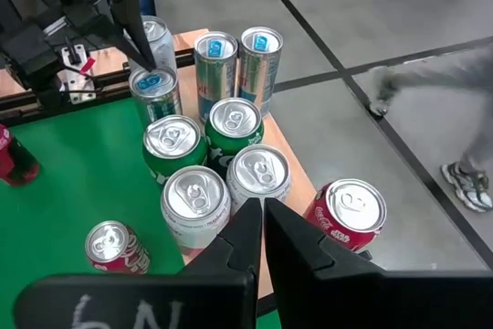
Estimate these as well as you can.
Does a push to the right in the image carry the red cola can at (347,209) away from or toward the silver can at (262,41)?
away from
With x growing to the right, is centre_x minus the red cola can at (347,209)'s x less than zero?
yes
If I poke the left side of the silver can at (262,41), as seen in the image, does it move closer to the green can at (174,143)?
no
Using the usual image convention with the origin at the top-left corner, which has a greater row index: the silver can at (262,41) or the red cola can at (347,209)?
the red cola can
